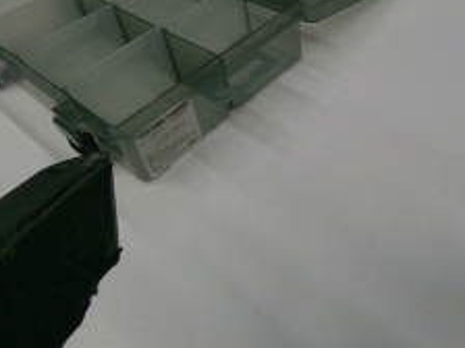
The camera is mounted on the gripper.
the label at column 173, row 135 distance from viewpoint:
0.224 metres
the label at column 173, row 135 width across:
0.032 metres
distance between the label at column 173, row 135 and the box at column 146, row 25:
0.078 metres
